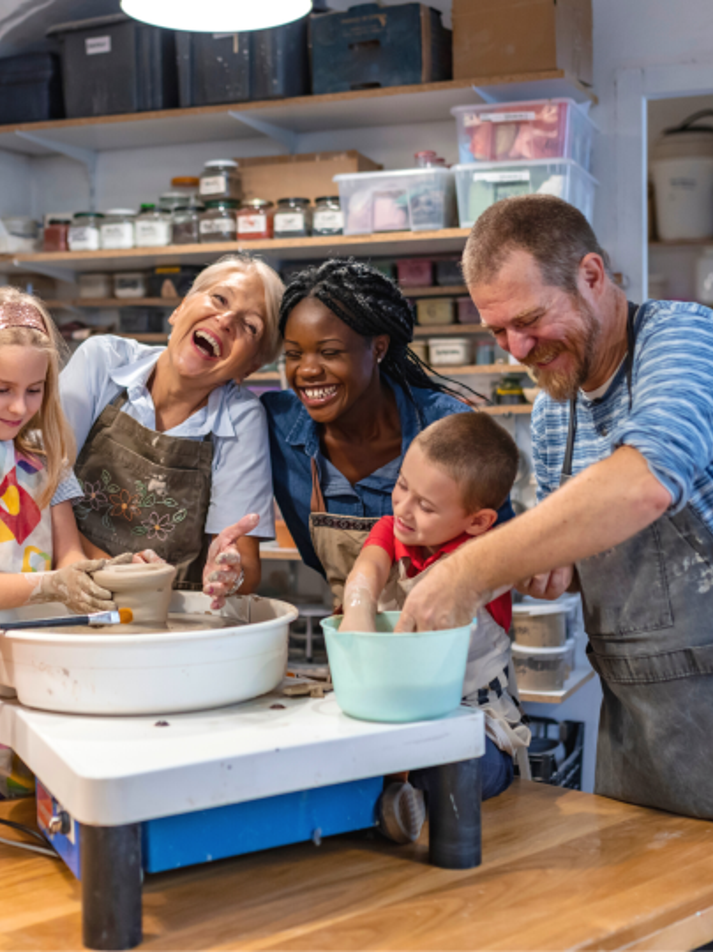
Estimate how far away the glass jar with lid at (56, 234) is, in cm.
418.0
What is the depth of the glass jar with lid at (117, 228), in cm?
402.7
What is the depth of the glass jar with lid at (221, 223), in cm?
387.5
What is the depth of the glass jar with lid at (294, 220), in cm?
373.6
